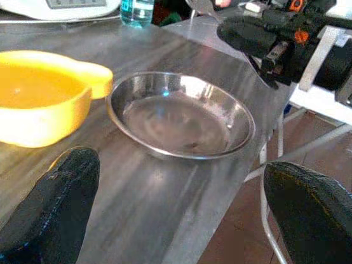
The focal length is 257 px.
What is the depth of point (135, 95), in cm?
31.1
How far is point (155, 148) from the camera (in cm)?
22.5
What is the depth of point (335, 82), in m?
0.227
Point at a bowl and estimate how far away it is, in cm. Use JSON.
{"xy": [23, 92], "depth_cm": 25.0}
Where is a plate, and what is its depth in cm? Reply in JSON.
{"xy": [227, 102], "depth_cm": 32.4}
